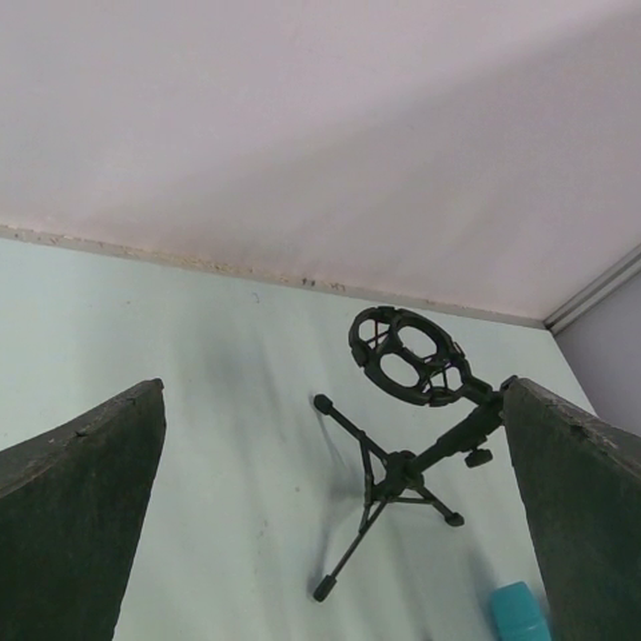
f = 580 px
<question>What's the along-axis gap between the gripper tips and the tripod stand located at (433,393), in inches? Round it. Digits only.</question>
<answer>6</answer>
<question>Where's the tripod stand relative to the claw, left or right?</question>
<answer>right</answer>
